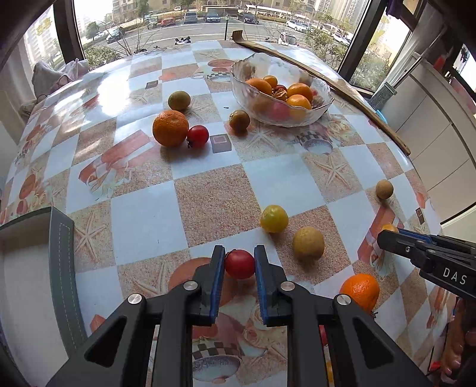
> Could you tell me the width of the yellow fruit at column 275, row 219?
Options: 4.7cm | 2.2cm | 3.2cm | 6.9cm
2.2cm
> Which is the far one, the small red tomato at column 238, row 261 or the yellow fruit at column 275, row 219?
Options: the small red tomato | the yellow fruit
the yellow fruit
> How far back from the lens is the tan fruit at column 179, row 100?
Options: 9.5cm | 18.2cm
18.2cm
